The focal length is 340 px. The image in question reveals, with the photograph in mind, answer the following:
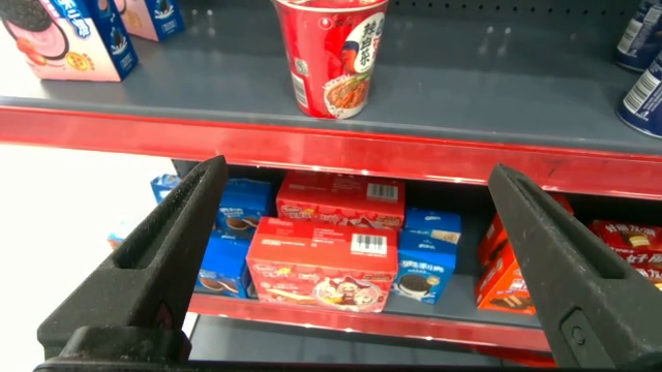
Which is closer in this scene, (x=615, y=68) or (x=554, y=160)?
(x=554, y=160)

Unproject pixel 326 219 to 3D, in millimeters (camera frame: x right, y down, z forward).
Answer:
(-10, 53, 609)

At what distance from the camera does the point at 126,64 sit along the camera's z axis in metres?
0.377

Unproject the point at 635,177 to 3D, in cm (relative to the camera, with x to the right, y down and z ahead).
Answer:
(24.9, -1.1, 27.5)

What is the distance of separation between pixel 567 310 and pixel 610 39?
532 millimetres

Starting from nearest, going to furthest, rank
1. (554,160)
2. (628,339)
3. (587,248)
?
(628,339) < (587,248) < (554,160)

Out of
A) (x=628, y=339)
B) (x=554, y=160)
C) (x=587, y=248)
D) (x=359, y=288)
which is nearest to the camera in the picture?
(x=628, y=339)

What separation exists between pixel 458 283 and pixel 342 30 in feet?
1.890

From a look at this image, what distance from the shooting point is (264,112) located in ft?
1.096

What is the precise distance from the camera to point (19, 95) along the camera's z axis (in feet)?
1.143

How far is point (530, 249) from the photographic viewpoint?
0.101 m

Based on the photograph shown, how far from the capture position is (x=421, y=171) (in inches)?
12.18

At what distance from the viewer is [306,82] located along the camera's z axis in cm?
30.2

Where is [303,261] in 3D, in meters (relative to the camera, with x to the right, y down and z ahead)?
(-0.045, 0.113, 0.534)

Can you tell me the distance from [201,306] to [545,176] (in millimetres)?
614

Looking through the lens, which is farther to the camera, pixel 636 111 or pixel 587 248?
pixel 636 111

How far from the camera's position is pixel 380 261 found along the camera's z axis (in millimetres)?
533

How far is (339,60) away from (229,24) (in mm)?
268

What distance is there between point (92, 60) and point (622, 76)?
0.591 meters

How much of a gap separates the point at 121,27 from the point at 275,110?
0.660ft

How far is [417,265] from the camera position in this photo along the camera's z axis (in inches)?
22.74

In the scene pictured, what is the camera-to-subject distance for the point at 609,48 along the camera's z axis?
17.15 inches
